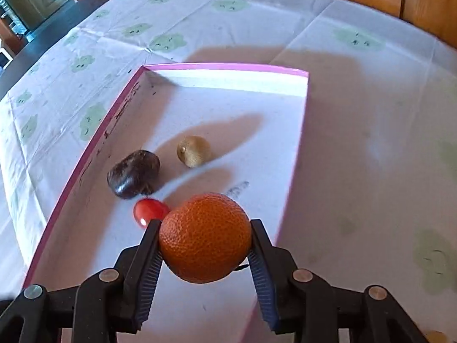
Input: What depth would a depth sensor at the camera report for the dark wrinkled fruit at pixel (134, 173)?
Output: about 199 millimetres
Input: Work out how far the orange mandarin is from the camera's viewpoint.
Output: about 92 millimetres
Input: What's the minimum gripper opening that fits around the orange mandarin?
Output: about 38 millimetres
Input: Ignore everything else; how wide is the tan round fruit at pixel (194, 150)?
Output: about 27 millimetres
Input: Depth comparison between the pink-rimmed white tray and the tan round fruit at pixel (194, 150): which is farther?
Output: the pink-rimmed white tray
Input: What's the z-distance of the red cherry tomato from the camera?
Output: about 187 millimetres
